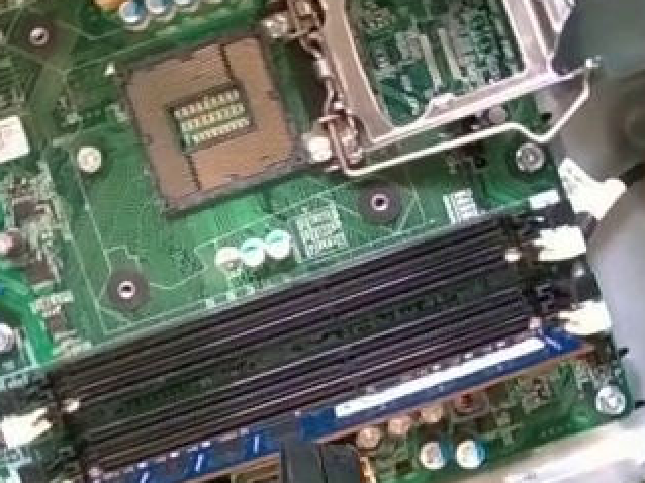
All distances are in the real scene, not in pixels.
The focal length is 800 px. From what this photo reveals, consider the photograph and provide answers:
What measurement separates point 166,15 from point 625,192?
14.0cm

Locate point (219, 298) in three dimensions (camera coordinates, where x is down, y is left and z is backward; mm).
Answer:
(16, 29, -223)

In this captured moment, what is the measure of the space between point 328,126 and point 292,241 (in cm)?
3.3

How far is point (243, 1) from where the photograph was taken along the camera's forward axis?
0.715ft

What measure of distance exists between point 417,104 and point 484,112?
0.020 meters

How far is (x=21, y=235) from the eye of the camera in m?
0.218

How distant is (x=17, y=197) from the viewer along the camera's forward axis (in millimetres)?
219

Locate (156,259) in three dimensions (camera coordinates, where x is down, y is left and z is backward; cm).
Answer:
(0.5, 4.7, -22.2)

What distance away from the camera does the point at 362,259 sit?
222 mm

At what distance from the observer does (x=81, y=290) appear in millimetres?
222

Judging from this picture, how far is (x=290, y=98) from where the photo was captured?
0.724 ft

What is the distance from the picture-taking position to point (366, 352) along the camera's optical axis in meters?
0.221

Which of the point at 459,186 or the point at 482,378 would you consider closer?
the point at 482,378

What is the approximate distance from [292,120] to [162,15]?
0.045m

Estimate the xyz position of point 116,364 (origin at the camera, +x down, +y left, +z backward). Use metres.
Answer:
(0.034, 0.057, -0.218)

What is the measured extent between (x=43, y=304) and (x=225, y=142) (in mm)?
69

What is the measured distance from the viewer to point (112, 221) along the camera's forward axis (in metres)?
0.221

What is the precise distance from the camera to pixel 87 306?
0.728 ft

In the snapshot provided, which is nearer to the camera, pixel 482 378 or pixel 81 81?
pixel 482 378

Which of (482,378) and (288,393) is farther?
(288,393)
